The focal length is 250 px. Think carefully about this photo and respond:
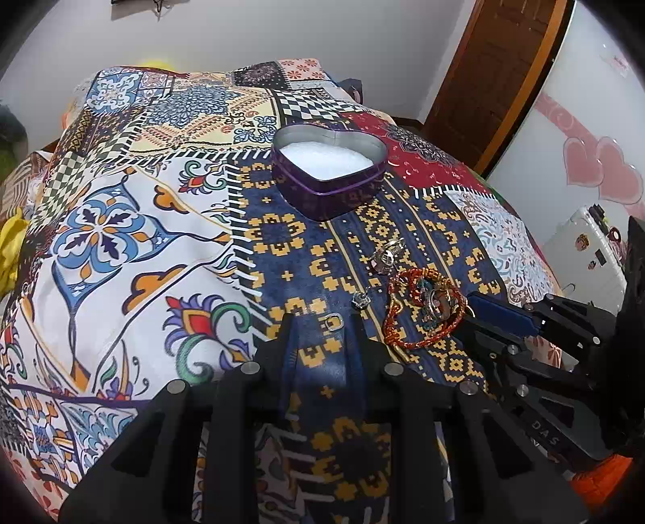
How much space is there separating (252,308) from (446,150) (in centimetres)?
212.4

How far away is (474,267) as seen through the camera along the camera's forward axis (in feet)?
0.56

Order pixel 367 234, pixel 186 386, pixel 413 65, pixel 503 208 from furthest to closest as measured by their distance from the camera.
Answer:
pixel 413 65 → pixel 503 208 → pixel 367 234 → pixel 186 386

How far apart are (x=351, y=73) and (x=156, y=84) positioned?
1.39 metres

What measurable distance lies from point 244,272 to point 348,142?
154mm

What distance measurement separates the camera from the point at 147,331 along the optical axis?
83mm

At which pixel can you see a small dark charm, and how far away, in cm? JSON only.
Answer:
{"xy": [360, 300], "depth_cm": 14.2}

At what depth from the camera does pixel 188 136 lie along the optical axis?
8.02 inches

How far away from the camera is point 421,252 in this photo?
0.17 m

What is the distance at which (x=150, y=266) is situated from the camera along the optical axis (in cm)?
11.1

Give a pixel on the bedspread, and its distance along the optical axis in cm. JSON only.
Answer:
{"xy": [121, 242], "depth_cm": 11.3}

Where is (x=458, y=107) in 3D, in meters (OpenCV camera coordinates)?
(1.058, -1.184, 1.452)

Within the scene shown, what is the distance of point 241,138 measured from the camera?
8.83 inches

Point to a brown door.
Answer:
(496, 73)

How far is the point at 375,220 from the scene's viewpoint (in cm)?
18.3

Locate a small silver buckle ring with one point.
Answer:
(333,321)

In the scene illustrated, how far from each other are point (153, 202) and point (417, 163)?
0.26 meters

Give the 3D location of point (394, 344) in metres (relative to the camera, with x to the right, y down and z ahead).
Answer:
(0.038, 0.046, 0.124)

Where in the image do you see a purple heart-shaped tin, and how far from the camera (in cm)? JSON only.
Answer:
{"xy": [329, 171], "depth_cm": 18.2}

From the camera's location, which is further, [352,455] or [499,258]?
[499,258]

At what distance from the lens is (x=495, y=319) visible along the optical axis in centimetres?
13.5

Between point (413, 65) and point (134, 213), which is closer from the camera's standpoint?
point (134, 213)
